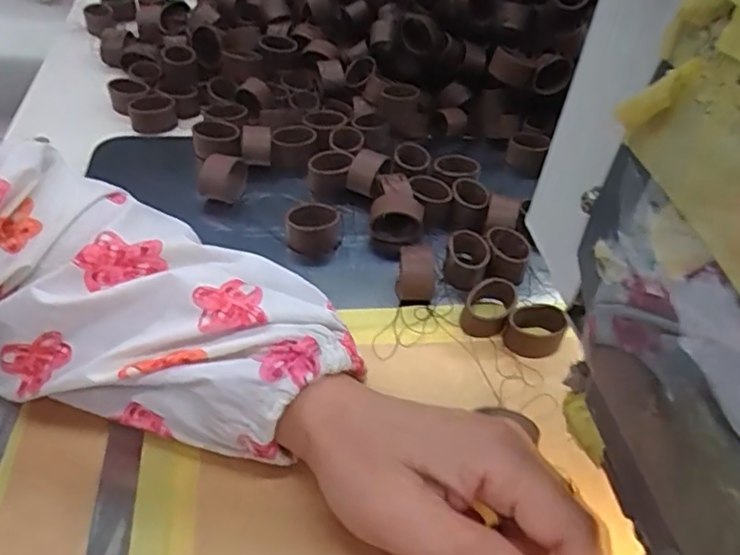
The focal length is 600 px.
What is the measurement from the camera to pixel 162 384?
0.781ft

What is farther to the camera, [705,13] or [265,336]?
[265,336]

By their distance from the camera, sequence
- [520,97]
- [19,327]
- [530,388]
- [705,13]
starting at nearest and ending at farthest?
[705,13], [19,327], [530,388], [520,97]

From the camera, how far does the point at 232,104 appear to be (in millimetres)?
455

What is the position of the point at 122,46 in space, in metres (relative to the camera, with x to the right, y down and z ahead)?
(-0.199, -0.187, 0.503)

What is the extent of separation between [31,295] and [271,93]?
0.278 meters

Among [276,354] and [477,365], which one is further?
[477,365]

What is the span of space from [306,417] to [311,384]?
0.014 meters

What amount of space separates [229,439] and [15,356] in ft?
0.304

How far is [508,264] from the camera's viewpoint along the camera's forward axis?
0.342 metres

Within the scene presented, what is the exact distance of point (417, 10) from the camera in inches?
17.64

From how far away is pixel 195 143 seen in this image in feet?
1.373

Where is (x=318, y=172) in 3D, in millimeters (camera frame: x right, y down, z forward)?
(-33, -68, 395)

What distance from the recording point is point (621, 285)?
0.435 feet

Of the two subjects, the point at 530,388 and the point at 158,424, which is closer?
the point at 158,424

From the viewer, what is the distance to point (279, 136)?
421 mm

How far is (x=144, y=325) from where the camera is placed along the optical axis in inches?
9.64

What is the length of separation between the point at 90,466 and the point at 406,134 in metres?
0.303

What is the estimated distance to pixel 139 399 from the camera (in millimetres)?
247

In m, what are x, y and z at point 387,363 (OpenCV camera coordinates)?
(0.009, 0.044, 0.310)

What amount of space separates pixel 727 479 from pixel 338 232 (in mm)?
280

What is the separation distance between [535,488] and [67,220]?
0.219 meters

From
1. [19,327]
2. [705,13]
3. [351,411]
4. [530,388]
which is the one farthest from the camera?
[530,388]
